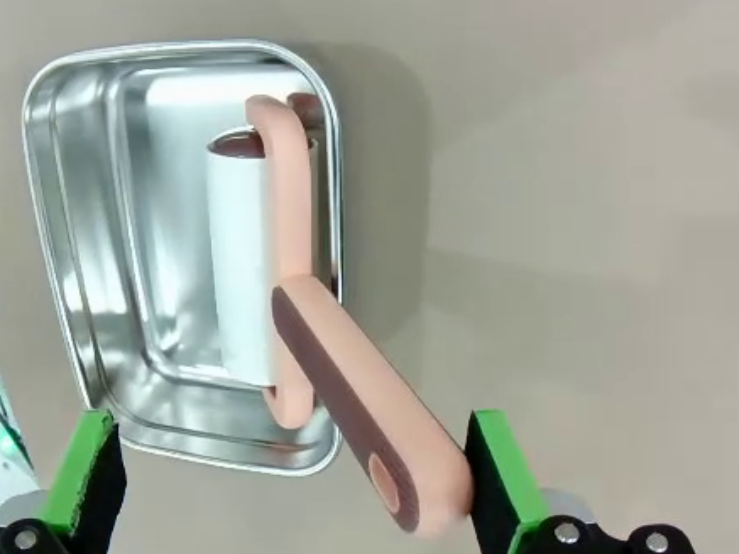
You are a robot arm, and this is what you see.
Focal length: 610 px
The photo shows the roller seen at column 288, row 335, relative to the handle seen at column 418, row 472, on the left.
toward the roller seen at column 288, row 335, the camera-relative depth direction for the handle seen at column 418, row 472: farther
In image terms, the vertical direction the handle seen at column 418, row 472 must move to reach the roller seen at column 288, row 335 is up.
